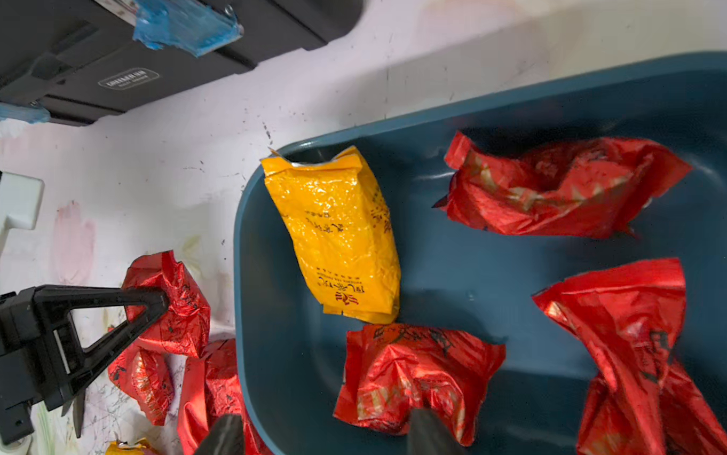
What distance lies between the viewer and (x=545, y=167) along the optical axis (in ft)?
0.53

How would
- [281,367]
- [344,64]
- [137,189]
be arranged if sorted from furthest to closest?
[137,189] > [344,64] > [281,367]

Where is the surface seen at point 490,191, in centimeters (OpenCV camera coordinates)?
(5.3, -1.4, 16.0)

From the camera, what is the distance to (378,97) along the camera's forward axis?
0.24m

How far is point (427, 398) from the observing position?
0.19m

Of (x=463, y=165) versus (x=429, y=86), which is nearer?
(x=463, y=165)

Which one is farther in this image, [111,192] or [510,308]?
[111,192]

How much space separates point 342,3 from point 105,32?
0.464 ft

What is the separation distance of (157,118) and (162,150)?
0.03 metres

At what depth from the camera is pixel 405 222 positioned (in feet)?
0.76

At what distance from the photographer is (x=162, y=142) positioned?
1.115 feet

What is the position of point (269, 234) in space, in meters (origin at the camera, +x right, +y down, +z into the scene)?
(-0.062, 0.004, 0.225)

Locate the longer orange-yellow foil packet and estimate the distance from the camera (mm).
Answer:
[337,241], 194 mm

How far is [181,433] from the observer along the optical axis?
268mm

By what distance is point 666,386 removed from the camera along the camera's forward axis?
16.7 cm

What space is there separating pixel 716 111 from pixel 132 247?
0.44m

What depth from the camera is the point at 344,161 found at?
0.17 metres

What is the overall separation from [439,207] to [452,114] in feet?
0.24
